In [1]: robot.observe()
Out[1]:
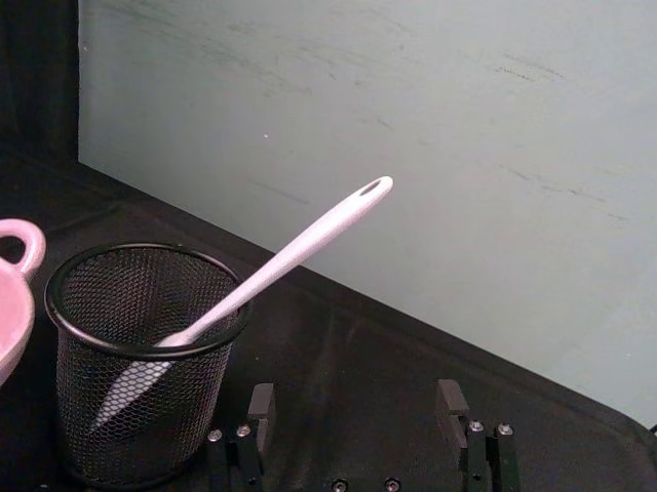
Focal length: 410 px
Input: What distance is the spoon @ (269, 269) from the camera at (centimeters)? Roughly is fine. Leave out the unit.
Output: 20
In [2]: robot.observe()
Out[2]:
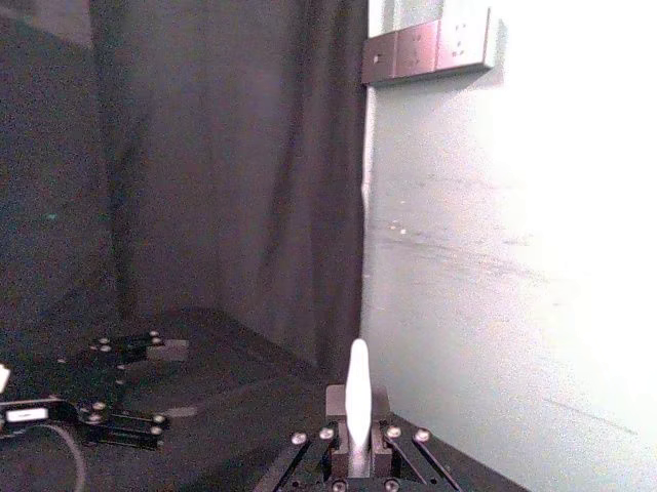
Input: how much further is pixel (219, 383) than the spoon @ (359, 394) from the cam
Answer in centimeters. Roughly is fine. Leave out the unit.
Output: 41
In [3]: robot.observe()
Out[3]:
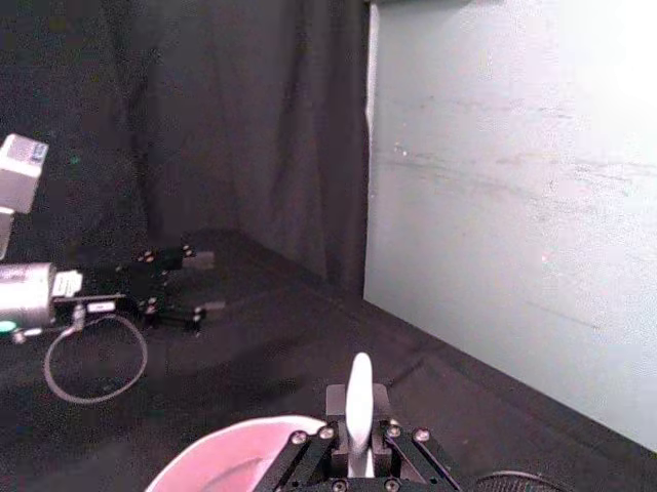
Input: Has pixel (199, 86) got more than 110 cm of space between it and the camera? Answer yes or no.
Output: No
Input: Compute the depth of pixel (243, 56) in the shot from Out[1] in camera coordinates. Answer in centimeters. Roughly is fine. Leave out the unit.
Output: 70
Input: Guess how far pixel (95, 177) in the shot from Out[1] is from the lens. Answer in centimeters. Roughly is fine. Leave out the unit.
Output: 48
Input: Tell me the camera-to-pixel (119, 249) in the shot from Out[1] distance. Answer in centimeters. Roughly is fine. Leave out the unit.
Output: 22
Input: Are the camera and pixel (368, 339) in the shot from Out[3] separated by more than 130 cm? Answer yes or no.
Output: No
